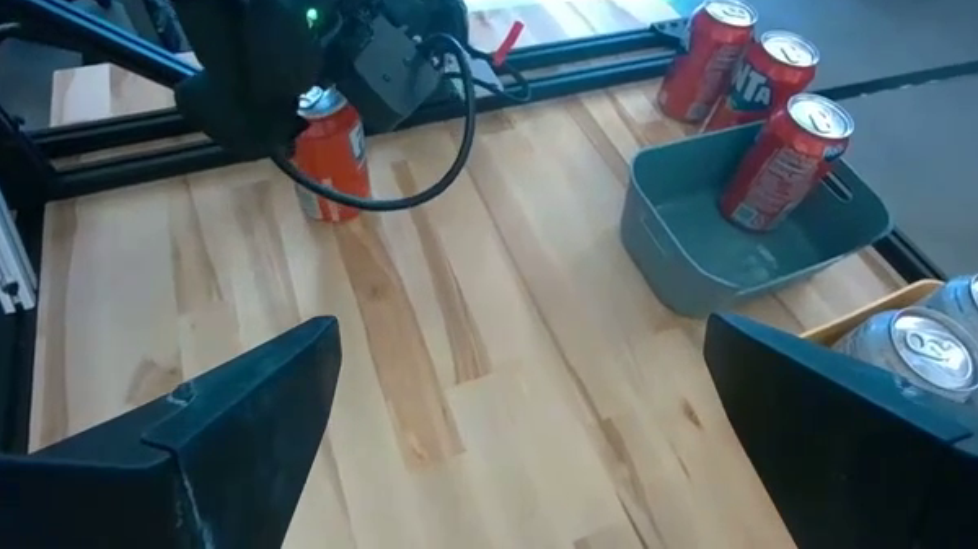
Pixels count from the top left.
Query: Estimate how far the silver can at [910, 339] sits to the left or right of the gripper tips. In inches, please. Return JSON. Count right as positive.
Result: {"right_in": 9.7}
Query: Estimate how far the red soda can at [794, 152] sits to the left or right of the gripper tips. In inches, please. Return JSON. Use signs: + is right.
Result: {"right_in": 9.6}
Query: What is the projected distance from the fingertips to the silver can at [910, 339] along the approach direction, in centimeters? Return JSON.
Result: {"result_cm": 18.4}
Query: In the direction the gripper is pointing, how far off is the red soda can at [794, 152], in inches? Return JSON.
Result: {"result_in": 13.3}
